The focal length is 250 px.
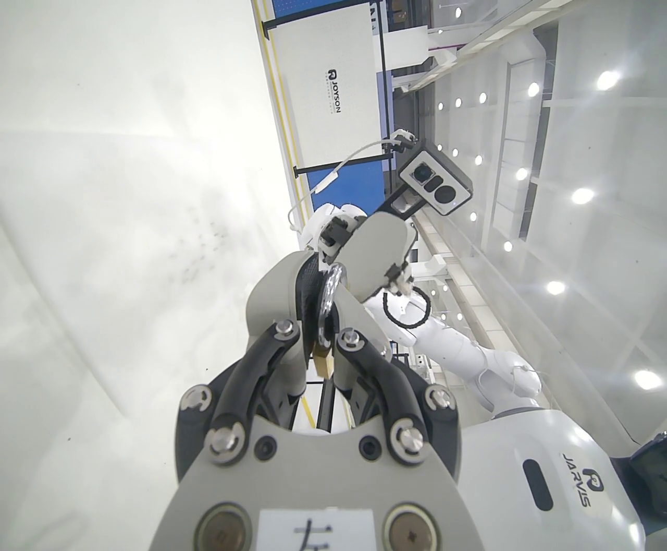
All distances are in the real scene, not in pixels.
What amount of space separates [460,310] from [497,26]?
6833mm

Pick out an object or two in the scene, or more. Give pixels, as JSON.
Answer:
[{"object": "silver shackle", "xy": [327, 306]}]

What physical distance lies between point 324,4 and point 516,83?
5.241 m

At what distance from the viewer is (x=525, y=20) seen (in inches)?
157.05

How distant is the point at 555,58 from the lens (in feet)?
13.677

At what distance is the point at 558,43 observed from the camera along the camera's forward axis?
400.9cm

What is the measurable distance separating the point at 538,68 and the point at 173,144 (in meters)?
7.352

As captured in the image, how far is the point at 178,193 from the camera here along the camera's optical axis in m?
0.247

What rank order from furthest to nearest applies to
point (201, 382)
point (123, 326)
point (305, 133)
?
point (305, 133) → point (201, 382) → point (123, 326)

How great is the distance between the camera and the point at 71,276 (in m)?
0.149

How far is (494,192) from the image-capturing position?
6.291 m

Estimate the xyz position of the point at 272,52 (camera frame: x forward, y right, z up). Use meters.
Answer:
(2.587, -0.571, 2.422)

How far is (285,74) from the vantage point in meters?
2.688

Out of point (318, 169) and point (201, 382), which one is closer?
point (201, 382)

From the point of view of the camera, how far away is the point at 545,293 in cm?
560.3

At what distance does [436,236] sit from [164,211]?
9.121 metres

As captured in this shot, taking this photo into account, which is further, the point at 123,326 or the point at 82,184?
the point at 123,326

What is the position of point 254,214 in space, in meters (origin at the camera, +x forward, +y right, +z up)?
(0.423, -0.120, 0.105)
